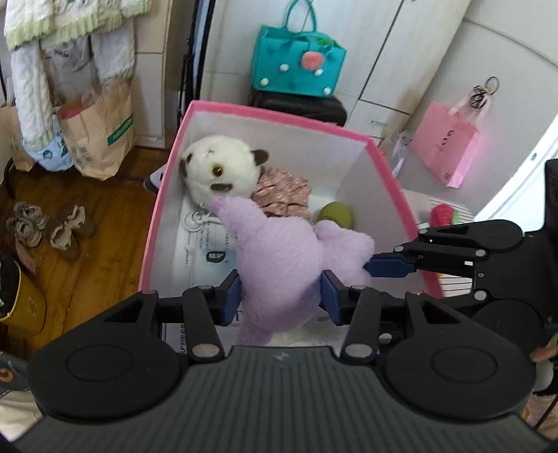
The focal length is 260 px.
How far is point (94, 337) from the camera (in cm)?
5.3
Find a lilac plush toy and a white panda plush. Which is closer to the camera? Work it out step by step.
Lilac plush toy: at (283, 255), depth ~ 14.1 cm
White panda plush: at (221, 166), depth ~ 21.9 cm
Comparison: 14.1 < 21.9
Closer to the camera: lilac plush toy
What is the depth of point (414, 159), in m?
1.13
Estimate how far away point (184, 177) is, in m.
0.23
